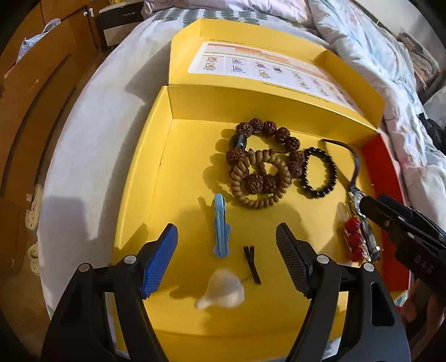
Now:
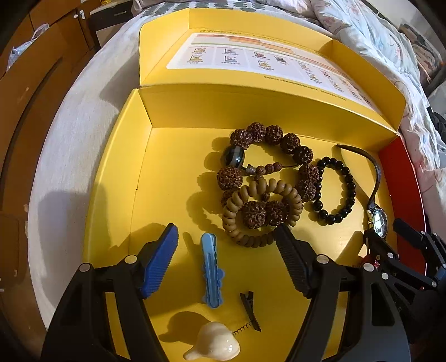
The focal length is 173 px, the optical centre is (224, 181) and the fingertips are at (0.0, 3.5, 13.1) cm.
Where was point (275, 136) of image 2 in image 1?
[270, 129]
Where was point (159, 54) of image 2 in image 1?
[180, 59]
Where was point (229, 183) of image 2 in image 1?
[235, 159]
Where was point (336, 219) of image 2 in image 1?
[320, 194]
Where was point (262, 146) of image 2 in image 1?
[260, 136]
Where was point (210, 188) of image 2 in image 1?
[220, 164]
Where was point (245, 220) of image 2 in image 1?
[247, 186]
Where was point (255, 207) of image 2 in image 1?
[255, 176]
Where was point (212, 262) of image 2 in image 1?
[222, 218]
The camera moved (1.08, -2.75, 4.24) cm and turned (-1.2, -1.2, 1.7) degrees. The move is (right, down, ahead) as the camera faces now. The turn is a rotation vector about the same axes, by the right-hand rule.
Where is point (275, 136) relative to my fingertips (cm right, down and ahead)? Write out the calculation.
In image 1: (270, 129)
Lens distortion: too large to triangulate
Depth by eye ~ 15.1 cm
Right of the camera ~ 4.8 cm
Down from the camera ~ -4.2 cm
Offset = (right, down, depth) - fingertips = (4.8, -4.2, 15.1) - (0.0, 3.5, 13.1) = (4.8, -7.7, 2.0) cm
Between the fingers? no
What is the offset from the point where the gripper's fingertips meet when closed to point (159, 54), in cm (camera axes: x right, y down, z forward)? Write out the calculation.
In image 1: (180, 59)
Lens distortion: too large to triangulate
Depth by eye ~ 14.0 cm
Right of the camera ~ -7.0 cm
Down from the camera ~ -13.7 cm
Offset = (right, down, depth) - fingertips = (-7.0, -13.7, 14.0) - (0.0, 3.5, 13.1) = (-7.0, -17.2, 0.9) cm
Between the fingers? no
